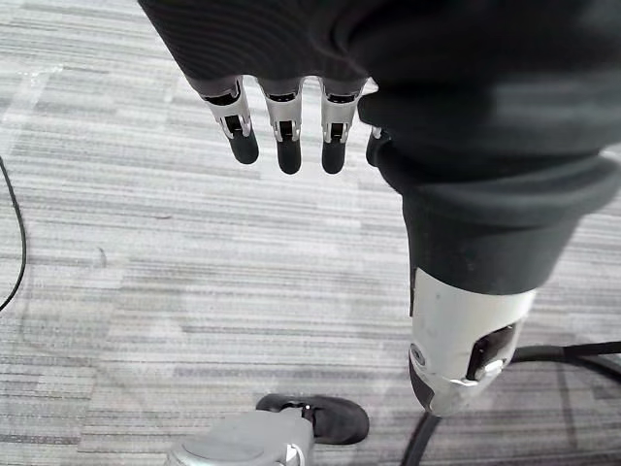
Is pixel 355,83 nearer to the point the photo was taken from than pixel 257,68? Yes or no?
no
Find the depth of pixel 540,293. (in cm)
65.0 cm
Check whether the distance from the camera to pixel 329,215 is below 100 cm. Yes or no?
yes
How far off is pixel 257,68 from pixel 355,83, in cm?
4.6 cm
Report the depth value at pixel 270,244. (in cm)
61.0 cm
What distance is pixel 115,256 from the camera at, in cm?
55.5 cm
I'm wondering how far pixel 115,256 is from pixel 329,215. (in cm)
42.9 cm
